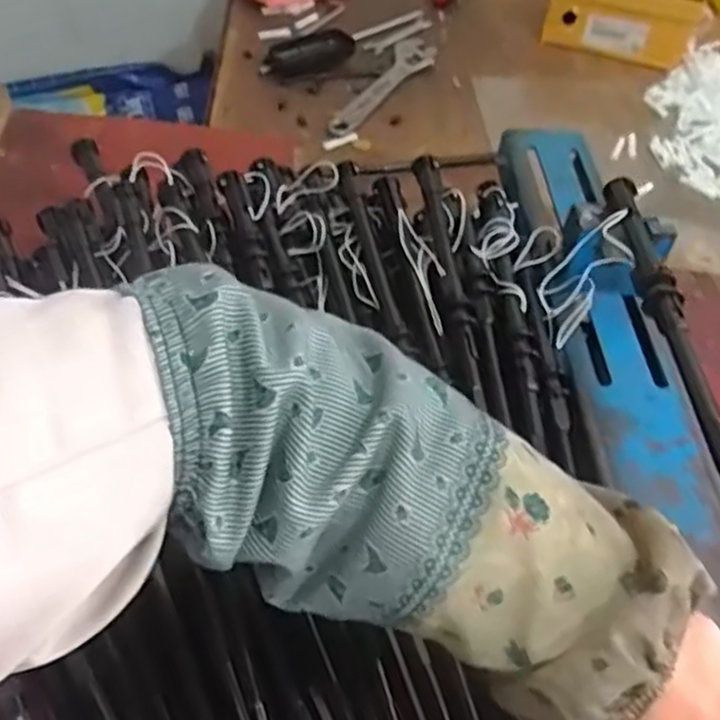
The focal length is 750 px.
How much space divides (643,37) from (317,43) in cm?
43.9

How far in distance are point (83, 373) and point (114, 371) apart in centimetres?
1.1

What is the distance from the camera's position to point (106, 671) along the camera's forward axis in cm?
38.7

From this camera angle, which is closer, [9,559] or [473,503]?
[9,559]

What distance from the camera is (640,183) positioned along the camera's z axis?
2.738 feet

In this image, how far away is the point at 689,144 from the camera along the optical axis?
34.76 inches

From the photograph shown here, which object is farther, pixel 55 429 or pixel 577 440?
pixel 577 440

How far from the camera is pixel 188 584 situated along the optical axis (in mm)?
396

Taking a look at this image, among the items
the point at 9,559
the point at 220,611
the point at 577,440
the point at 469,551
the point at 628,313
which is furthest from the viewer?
the point at 628,313

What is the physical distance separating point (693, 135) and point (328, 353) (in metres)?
0.796

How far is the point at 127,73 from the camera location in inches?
58.00

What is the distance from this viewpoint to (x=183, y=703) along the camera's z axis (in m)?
0.391

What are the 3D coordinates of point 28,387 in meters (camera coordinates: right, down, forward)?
(-0.088, 0.007, 0.198)

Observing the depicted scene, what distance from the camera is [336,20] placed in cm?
104.8

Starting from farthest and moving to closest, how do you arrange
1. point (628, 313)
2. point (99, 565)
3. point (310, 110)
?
point (310, 110), point (628, 313), point (99, 565)

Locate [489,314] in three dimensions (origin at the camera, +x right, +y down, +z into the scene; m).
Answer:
(0.091, -0.032, 0.525)

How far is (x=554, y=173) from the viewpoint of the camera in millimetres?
728

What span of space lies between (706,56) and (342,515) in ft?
3.340

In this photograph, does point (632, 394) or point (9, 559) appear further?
point (632, 394)

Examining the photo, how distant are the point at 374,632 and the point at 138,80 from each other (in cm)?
134.2

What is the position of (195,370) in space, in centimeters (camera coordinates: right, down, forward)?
(-5.2, 0.3, 23.6)

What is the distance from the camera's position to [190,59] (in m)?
1.431

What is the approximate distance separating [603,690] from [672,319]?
0.258 metres
